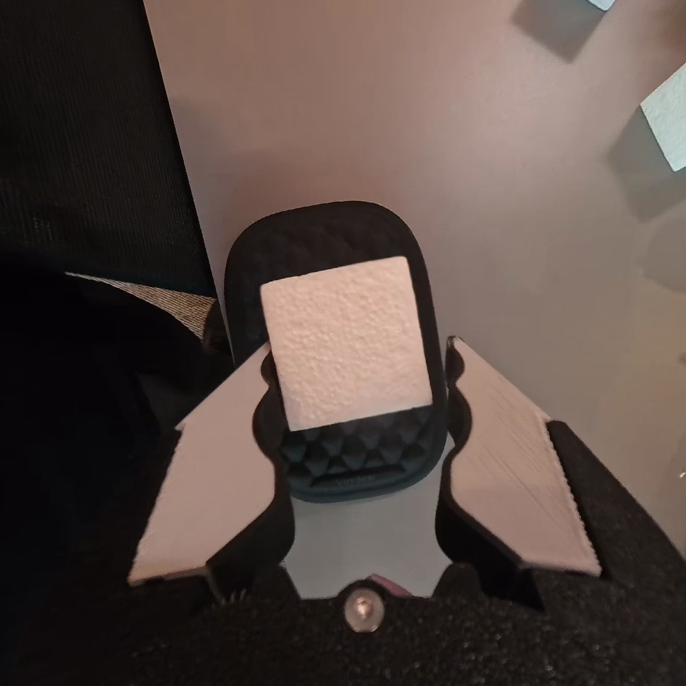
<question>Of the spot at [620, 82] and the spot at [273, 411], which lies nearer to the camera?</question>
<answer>The spot at [273, 411] is in front.</answer>
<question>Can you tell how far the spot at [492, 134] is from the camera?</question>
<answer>238mm or so.</answer>
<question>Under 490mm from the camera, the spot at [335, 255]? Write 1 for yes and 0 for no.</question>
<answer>1</answer>
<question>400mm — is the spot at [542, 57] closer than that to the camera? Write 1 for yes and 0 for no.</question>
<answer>1</answer>
